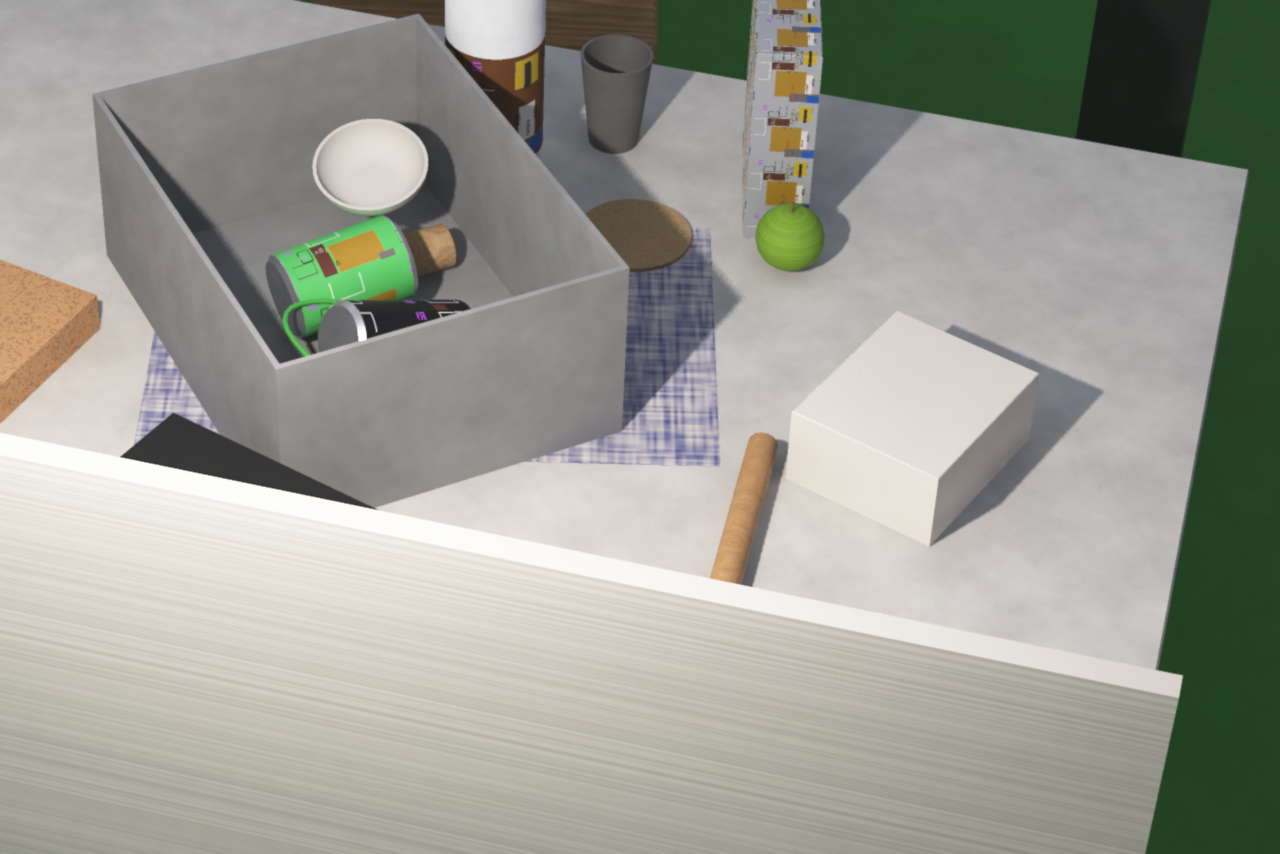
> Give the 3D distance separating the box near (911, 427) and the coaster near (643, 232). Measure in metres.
Roughly 0.40m
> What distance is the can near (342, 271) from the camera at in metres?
Roughly 2.57m
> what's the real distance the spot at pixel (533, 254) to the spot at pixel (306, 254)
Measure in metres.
Roughly 0.19m
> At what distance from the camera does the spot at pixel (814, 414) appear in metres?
Roughly 2.47m
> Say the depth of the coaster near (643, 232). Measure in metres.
Roughly 2.76m
